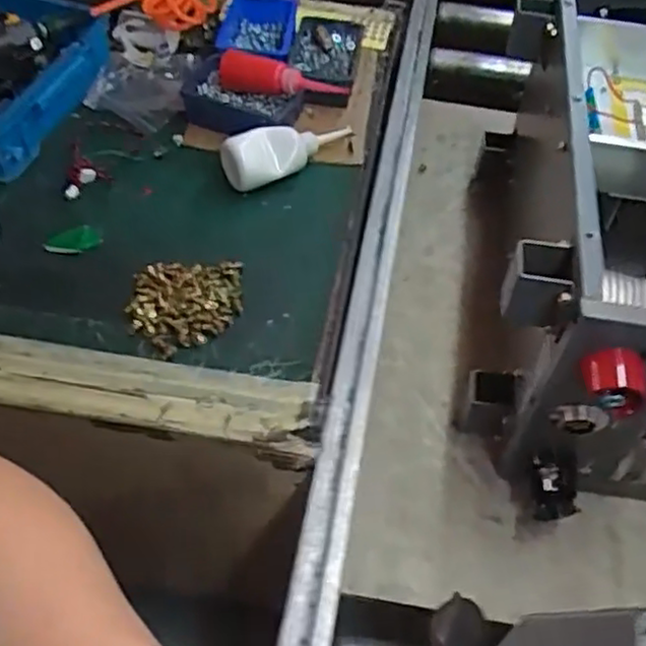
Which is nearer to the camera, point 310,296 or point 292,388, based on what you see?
point 292,388

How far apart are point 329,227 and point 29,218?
35.7 centimetres

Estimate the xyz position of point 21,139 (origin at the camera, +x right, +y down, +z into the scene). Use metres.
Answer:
(-0.378, -0.231, 0.893)

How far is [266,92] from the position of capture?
93.7 cm

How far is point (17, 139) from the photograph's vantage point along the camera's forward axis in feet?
2.930

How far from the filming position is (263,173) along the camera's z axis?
85.8cm

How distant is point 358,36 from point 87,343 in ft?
2.030

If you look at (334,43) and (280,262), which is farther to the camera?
(334,43)

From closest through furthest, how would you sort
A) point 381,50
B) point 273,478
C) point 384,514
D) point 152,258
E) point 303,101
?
point 384,514
point 273,478
point 152,258
point 303,101
point 381,50

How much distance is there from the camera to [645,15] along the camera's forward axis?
0.752 metres

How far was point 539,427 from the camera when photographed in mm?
628

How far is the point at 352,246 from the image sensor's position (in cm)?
83.8

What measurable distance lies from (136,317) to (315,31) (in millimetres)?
527

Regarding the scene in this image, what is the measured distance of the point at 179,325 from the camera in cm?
73.7

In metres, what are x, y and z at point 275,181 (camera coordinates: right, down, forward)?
(-0.059, -0.177, 0.868)

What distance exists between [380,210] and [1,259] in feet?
1.471

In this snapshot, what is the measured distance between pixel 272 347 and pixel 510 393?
0.243m

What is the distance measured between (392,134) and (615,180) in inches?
17.64

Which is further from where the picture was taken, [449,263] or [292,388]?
[449,263]

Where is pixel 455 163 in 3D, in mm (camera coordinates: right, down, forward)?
(180, -217, 931)

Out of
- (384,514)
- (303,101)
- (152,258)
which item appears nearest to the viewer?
(384,514)

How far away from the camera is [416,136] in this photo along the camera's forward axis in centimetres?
96.4

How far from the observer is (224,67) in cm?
95.6
